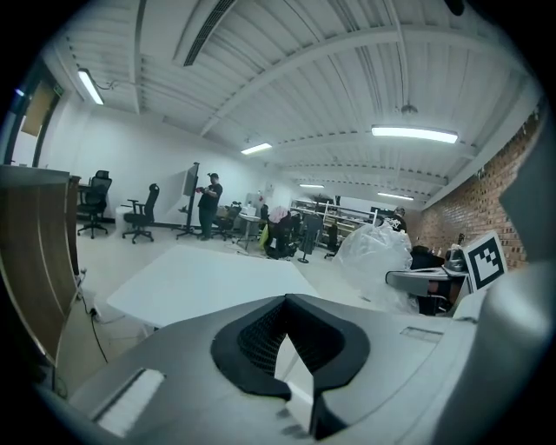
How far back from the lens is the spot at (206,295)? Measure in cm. 40.6
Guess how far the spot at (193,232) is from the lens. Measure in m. 2.897
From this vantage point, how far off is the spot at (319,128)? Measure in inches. 83.4
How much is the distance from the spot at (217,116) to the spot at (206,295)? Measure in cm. 304.1
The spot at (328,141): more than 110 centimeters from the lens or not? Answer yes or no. Yes.
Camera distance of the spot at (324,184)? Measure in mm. 4976
